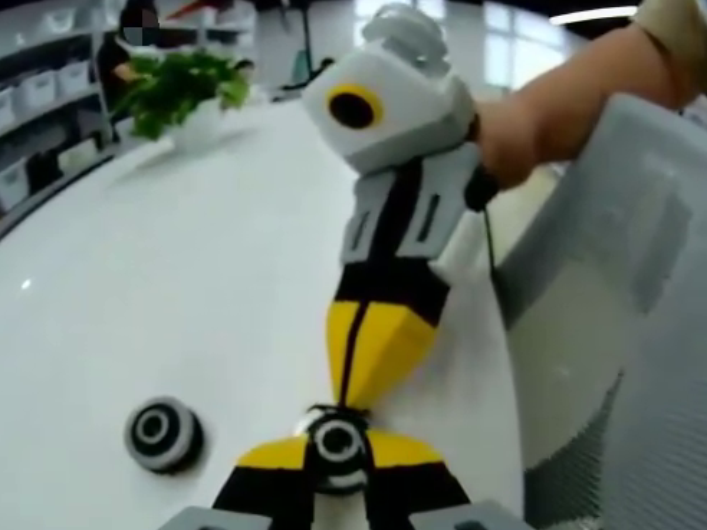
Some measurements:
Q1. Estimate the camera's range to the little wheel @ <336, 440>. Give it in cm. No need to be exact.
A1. About 12 cm

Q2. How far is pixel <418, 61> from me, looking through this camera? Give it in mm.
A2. About 121 mm

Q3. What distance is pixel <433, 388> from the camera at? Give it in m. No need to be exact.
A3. About 0.16 m

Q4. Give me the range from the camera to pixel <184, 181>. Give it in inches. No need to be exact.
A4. About 19 in

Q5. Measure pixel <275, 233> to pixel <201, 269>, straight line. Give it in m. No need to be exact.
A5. About 0.08 m

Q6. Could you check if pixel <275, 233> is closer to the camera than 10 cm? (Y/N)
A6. N

